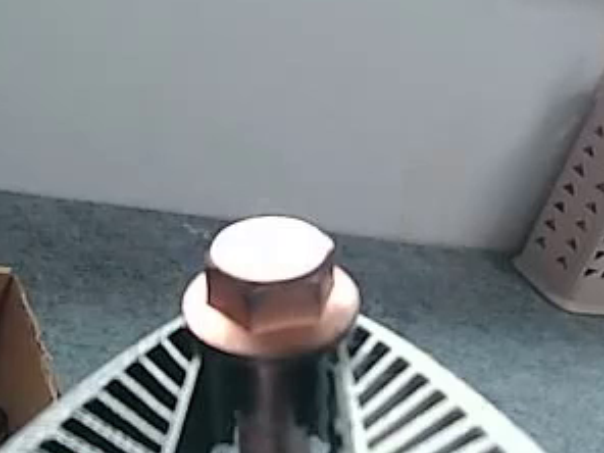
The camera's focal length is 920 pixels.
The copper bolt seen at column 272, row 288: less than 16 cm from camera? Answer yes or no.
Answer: yes
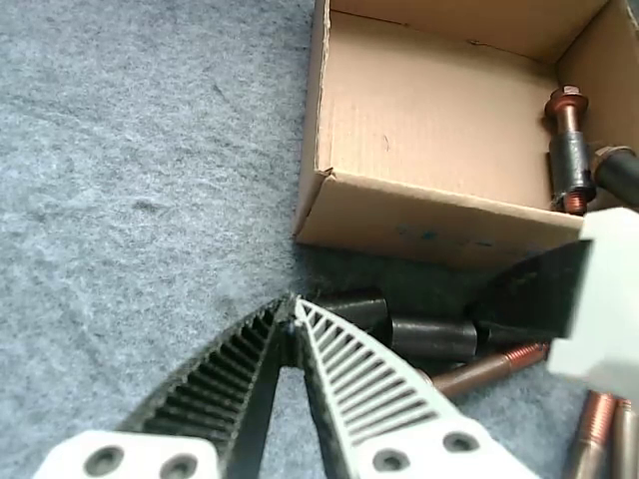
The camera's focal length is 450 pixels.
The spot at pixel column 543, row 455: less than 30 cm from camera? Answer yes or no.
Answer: yes
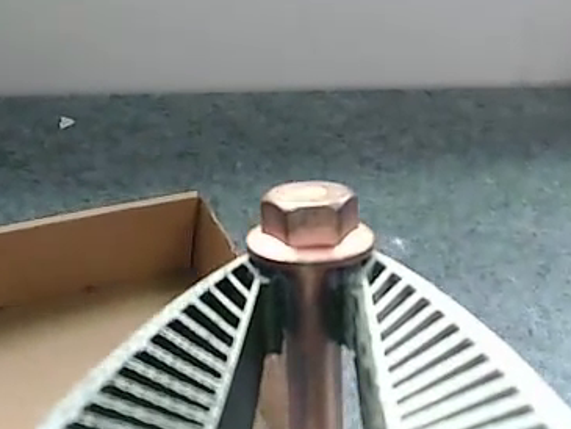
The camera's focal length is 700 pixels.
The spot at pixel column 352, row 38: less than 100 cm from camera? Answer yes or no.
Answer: yes
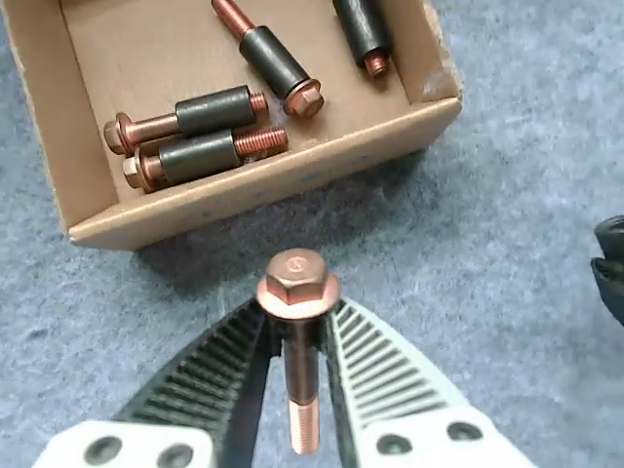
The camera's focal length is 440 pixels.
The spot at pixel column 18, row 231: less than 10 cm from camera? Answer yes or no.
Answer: no
